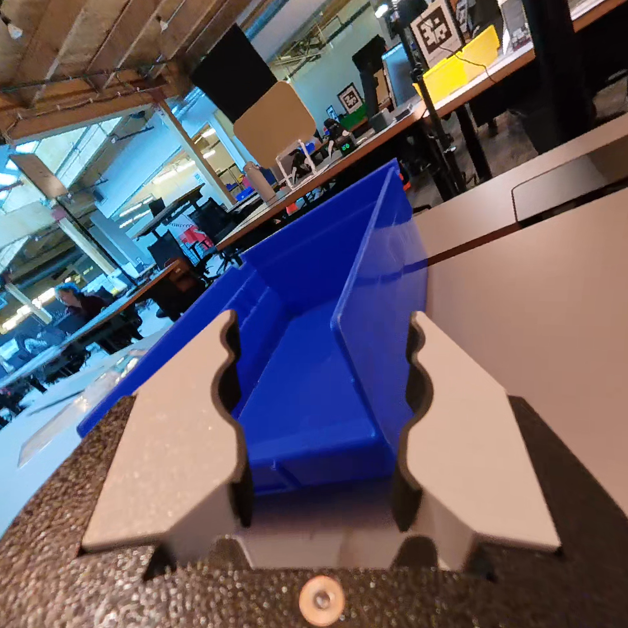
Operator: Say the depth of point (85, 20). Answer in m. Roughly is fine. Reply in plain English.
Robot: Point (85, 20) appears at a camera distance of 5.0 metres.
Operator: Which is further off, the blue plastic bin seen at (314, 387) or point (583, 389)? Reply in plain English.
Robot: In this photo, of the blue plastic bin seen at (314, 387) and point (583, 389), the more distant one is the blue plastic bin seen at (314, 387).
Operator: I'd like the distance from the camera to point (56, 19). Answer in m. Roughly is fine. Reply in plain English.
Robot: Seen from the camera, point (56, 19) lies at a depth of 4.5 metres.
